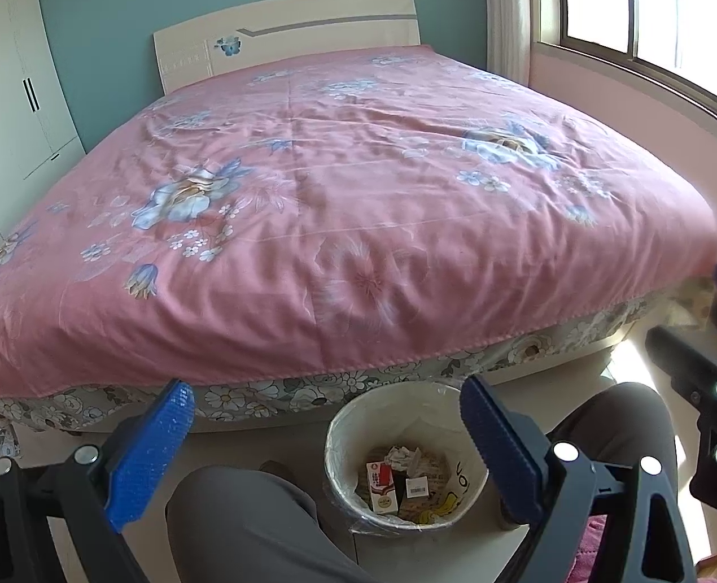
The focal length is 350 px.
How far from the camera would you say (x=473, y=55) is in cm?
201.3

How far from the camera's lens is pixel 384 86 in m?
1.01

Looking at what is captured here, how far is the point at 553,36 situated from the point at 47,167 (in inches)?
136.56

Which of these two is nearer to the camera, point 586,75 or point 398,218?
point 398,218

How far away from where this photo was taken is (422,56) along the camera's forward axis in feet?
5.20

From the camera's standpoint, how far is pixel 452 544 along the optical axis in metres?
0.57

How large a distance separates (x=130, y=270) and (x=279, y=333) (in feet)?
0.73

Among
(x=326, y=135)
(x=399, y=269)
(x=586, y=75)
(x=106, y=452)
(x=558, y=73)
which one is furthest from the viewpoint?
(x=558, y=73)

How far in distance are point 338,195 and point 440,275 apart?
182 mm

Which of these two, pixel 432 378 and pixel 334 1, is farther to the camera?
pixel 334 1

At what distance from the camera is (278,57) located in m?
1.85

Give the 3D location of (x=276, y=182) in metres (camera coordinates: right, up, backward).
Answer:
(-0.130, 0.176, -0.527)

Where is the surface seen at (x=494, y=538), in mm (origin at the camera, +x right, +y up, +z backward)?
(308, -531, -565)

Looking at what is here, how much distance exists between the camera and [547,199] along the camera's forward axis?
452 millimetres

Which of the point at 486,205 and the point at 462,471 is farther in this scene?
the point at 462,471

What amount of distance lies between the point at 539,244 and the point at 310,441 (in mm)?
652

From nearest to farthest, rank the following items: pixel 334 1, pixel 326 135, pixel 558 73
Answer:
pixel 326 135 → pixel 558 73 → pixel 334 1

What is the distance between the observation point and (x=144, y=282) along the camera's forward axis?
1.234ft

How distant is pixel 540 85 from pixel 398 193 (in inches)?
78.82

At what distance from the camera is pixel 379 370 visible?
1.669 ft

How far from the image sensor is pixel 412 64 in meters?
1.38

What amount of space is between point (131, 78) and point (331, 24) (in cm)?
146.9

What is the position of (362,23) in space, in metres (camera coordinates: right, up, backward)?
(0.066, 1.767, -1.785)
